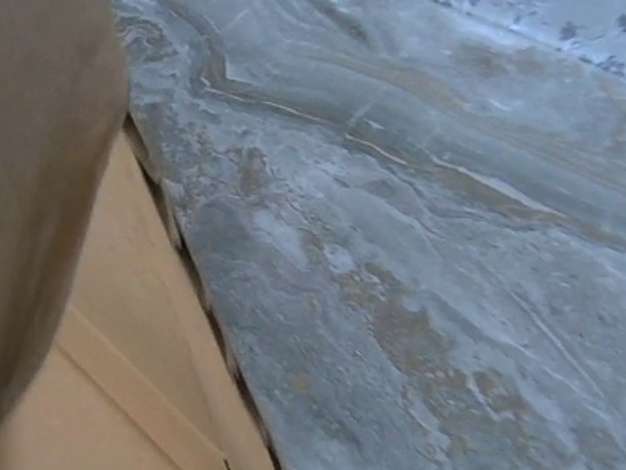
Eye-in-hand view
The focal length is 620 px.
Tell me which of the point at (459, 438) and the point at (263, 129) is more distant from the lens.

point at (263, 129)

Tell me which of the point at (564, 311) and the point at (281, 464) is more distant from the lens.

point at (564, 311)

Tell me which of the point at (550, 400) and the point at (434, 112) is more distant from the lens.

point at (434, 112)

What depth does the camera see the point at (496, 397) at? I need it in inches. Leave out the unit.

10.3

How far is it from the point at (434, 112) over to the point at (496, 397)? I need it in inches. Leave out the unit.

6.4

